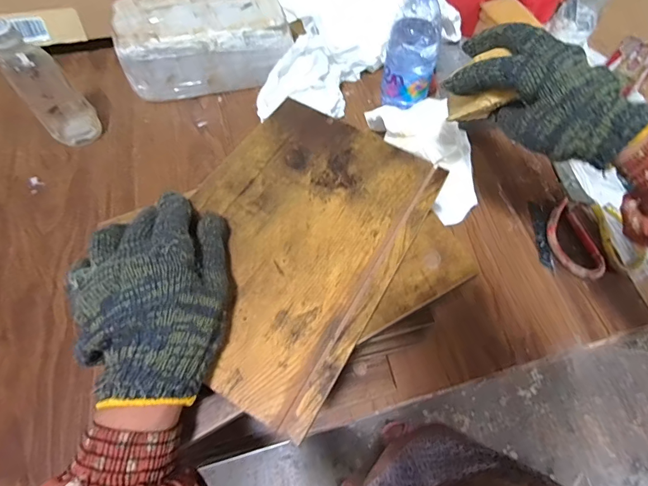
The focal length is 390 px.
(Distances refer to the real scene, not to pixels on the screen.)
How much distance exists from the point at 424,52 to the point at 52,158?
53.3 cm

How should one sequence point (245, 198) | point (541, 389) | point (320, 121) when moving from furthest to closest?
point (541, 389), point (320, 121), point (245, 198)

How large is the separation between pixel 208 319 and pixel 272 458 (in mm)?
1062

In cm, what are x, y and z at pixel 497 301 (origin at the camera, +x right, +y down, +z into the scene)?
(20.9, 6.9, 45.2)

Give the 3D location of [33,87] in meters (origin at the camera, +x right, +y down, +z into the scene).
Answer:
(-0.347, -0.188, 0.485)

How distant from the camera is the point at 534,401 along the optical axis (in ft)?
3.954

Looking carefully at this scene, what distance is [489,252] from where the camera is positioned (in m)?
0.483

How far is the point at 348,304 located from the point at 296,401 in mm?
73

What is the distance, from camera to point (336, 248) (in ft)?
1.009

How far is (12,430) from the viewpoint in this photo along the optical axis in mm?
406

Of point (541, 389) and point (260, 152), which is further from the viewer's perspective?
point (541, 389)

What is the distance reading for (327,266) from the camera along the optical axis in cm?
30.1

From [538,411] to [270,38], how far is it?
4.221 ft

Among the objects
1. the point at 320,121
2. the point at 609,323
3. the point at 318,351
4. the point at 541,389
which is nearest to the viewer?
the point at 318,351

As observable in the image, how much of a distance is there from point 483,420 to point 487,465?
2.475ft

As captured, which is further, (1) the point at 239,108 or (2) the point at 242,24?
(1) the point at 239,108

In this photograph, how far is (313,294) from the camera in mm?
291

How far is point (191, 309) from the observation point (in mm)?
244

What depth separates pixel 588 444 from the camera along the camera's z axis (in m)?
1.154

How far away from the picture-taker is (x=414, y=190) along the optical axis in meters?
0.332

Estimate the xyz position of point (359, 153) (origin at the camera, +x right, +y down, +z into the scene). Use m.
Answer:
(0.034, -0.084, 0.352)

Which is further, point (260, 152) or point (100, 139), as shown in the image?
point (100, 139)

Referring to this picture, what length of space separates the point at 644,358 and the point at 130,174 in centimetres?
159.6
